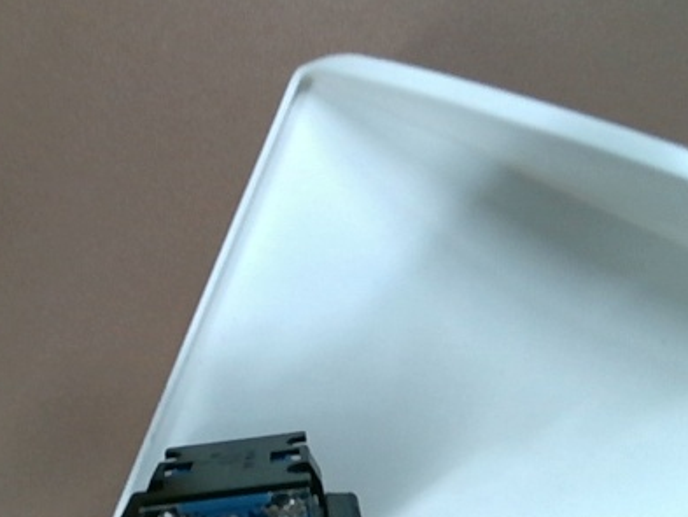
the spot at pixel (391, 2)–the white drawer tray at (562, 363) distance:
135 mm
